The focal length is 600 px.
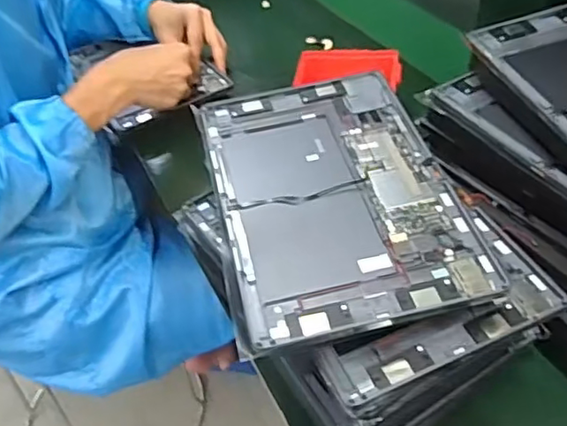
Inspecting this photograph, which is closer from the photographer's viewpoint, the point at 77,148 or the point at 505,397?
the point at 505,397

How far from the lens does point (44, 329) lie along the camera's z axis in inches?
30.43

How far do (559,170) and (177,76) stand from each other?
439mm

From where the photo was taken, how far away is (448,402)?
17.45 inches

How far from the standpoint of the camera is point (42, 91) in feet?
2.31

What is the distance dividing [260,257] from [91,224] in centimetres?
40.8

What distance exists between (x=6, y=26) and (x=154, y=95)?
0.17 meters

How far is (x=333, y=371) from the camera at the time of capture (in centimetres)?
38.0

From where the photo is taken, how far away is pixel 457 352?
1.262 feet

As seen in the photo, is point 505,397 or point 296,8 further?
point 296,8

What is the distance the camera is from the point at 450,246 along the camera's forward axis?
40.9 cm

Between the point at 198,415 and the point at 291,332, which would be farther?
the point at 198,415

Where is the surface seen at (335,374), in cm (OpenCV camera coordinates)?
(3.3, 10.2, 37.9)

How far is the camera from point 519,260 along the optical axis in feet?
1.41

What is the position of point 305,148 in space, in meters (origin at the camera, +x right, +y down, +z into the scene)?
(0.018, -0.053, 0.495)

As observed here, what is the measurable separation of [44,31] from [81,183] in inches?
7.64

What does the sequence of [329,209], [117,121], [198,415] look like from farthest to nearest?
[198,415], [117,121], [329,209]

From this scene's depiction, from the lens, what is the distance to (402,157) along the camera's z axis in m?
0.47

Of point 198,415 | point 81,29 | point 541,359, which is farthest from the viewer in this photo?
point 198,415

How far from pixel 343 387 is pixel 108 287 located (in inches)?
19.55

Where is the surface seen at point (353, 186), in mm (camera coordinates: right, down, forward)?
(53, -21, 458)

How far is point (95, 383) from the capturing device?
2.823ft

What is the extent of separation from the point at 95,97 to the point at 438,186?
16.18 inches
